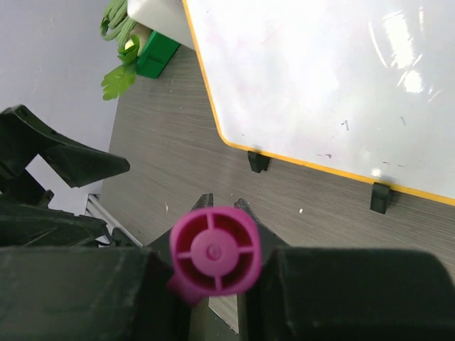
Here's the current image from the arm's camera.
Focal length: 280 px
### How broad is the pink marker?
Maybe 0.017 metres.

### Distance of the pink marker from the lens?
0.054 metres or so.

